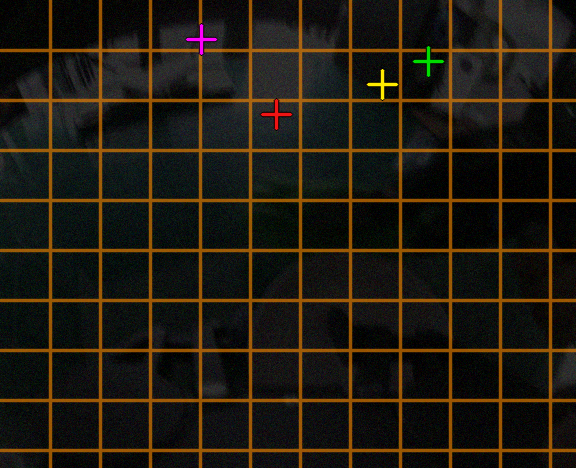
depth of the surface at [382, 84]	39.1 centimetres
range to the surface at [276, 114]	30.2 centimetres
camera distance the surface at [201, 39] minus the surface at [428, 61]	24.9 centimetres
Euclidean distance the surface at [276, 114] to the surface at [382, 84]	23.5 centimetres
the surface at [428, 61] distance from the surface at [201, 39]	64.0 centimetres
